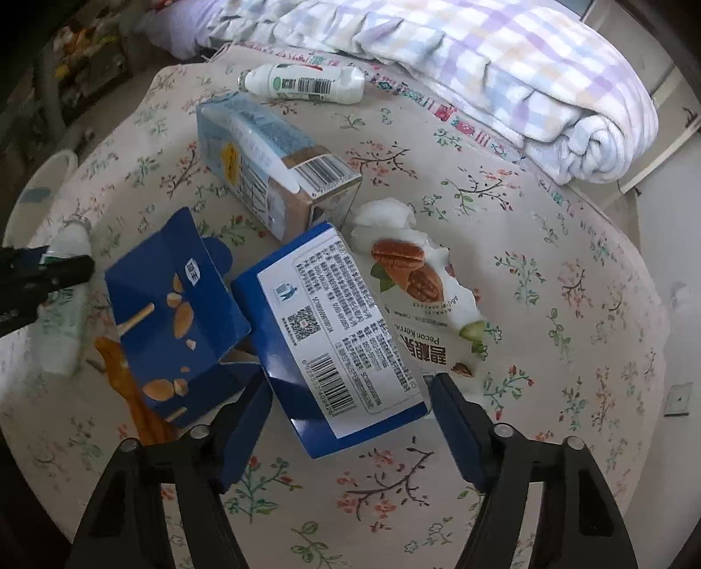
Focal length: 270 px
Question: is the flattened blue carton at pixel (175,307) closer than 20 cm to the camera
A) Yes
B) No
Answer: A

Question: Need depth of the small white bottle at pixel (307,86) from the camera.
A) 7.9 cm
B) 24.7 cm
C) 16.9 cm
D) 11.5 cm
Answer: C

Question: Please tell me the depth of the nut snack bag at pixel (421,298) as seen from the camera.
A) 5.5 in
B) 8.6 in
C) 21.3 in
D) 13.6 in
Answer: A

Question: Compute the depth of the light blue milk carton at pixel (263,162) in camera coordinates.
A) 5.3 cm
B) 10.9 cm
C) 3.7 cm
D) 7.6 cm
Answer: B

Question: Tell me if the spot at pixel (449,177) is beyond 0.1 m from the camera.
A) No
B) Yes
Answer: B

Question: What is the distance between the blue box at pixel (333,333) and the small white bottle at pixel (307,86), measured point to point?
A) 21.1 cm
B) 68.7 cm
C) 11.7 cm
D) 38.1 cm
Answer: A

